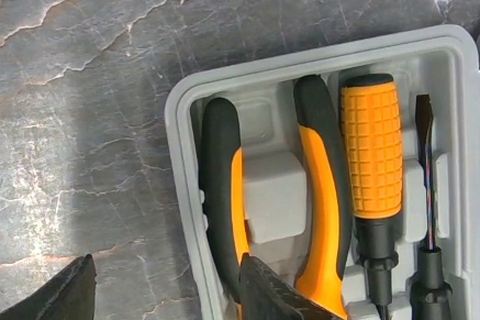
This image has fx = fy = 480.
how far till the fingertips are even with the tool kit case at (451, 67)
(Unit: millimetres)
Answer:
75 millimetres along the approach axis.
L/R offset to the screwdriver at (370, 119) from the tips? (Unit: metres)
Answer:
Close to 0.077 metres to the right.
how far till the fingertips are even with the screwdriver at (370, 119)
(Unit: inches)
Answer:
2.3 inches along the approach axis.
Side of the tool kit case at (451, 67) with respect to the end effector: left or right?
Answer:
Hmm, right.
